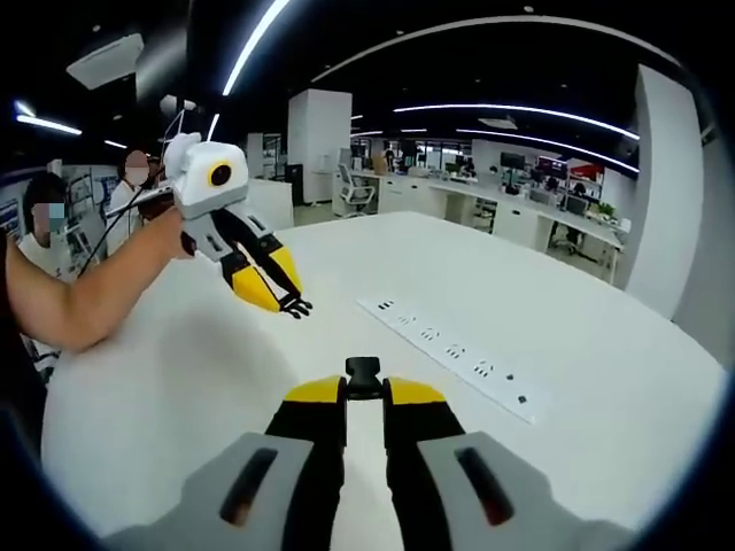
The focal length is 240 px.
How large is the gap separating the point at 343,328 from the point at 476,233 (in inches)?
24.05

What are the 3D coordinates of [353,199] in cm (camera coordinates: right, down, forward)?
(-17.6, -98.9, 312.7)

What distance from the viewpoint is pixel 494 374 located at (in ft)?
0.744

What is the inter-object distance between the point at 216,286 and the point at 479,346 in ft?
1.441

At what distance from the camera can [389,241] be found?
2.005ft

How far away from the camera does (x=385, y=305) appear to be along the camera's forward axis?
352 mm

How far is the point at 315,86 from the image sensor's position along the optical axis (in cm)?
360.9

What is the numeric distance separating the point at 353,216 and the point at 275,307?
3.255 meters

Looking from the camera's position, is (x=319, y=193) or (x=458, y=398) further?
(x=319, y=193)

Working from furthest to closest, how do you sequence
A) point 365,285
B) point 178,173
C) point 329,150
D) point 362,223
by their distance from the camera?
point 329,150, point 362,223, point 365,285, point 178,173

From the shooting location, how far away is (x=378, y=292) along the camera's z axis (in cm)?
38.8

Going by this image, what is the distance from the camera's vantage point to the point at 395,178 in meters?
2.680

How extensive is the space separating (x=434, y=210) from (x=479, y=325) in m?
2.401

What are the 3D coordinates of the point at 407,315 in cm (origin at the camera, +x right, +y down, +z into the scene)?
(5.7, 5.9, 33.3)

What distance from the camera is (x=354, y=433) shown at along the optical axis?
17.3 centimetres

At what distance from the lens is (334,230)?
0.694 m

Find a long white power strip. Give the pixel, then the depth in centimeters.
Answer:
(454,350), 26.6 centimeters

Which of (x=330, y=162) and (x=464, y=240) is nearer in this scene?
(x=464, y=240)
